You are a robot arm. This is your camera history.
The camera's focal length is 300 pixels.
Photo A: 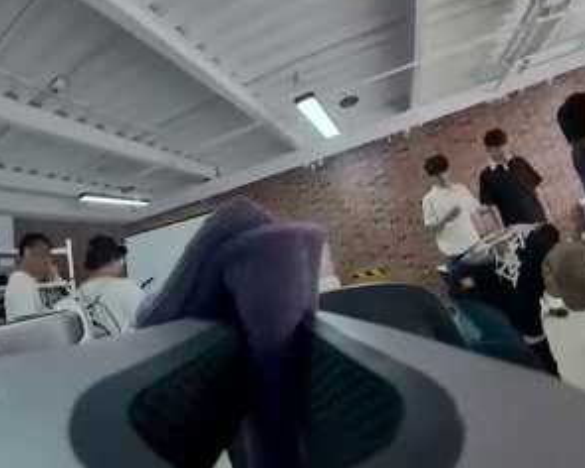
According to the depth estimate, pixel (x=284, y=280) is 101 mm from the camera.
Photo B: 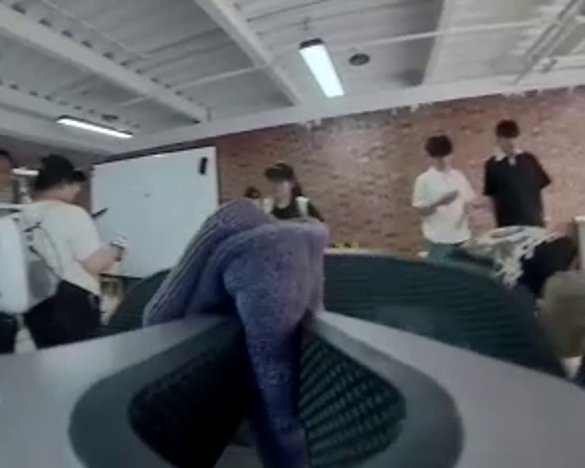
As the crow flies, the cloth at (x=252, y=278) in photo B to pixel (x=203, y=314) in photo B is 23 mm.
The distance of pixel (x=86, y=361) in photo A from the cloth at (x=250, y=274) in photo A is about 53 mm.
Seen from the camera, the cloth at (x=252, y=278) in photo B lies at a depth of 99 mm.
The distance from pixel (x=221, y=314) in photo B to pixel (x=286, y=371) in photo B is 30 mm.
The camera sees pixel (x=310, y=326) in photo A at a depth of 103 mm.
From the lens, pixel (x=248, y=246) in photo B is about 98 mm away.
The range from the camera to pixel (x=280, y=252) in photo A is 99 mm.
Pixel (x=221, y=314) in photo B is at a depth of 105 mm.
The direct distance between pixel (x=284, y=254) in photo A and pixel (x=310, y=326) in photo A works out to 26 mm.
